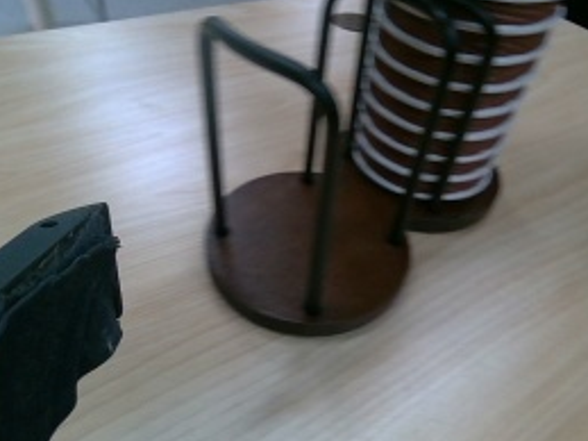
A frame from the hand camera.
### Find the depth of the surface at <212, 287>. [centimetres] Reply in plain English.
The distance from the camera to the surface at <212, 287> is 24.6 cm.

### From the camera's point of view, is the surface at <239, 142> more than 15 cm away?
yes

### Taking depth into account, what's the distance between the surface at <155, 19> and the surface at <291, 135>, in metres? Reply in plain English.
The surface at <155, 19> and the surface at <291, 135> sit about 0.217 m from each other.

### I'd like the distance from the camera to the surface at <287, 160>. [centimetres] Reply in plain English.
From the lens, the surface at <287, 160> is about 32.4 cm away.

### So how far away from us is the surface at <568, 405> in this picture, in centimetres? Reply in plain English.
The surface at <568, 405> sits 21.3 cm from the camera.

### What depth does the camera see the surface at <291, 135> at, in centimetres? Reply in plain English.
Relative to the camera, the surface at <291, 135> sits at a depth of 34.5 cm.

